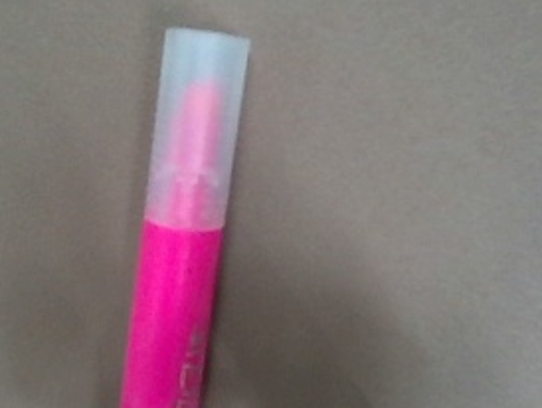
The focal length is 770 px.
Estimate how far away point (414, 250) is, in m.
0.15
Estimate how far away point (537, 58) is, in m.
0.14
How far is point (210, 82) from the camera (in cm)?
13.8
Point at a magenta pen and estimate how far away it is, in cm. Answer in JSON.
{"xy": [204, 62], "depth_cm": 13.7}
